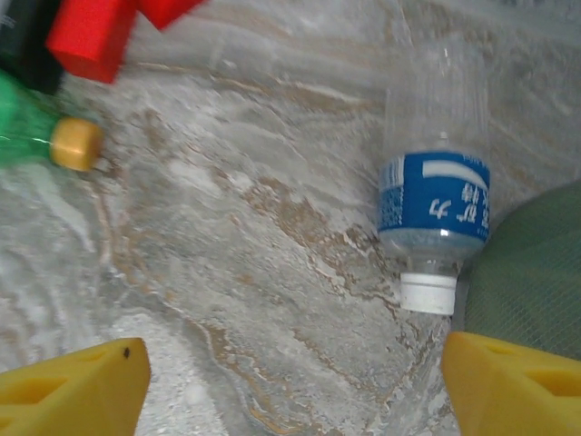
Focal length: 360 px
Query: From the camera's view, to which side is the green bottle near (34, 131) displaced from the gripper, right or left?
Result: Left
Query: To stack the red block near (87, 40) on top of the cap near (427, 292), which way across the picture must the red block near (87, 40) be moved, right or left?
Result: Right
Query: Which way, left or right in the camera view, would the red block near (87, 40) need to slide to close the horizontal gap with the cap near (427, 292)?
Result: Right
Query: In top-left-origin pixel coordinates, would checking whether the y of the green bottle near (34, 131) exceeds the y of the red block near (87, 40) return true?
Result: Yes
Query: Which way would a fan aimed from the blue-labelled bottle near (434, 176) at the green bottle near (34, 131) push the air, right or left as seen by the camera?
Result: Left
